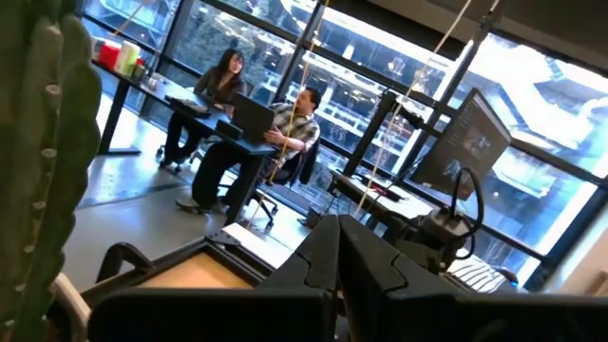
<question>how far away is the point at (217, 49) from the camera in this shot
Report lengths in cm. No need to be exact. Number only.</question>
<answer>367</answer>
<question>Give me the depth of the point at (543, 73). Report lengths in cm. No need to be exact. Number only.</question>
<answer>278</answer>
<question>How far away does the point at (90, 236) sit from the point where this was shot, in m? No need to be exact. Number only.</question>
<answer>1.76</answer>
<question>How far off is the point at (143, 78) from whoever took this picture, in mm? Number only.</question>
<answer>2196</answer>
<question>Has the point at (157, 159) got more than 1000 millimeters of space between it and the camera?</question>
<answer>yes</answer>
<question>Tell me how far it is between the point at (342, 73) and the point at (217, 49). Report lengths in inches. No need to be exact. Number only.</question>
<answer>61</answer>
